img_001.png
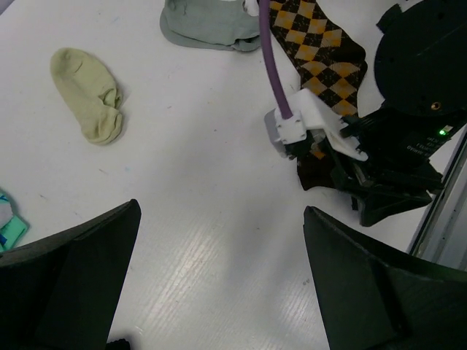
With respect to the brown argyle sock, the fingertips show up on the left side of the frame.
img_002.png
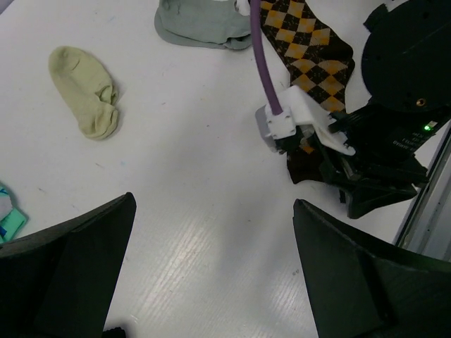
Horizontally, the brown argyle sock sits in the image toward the right.
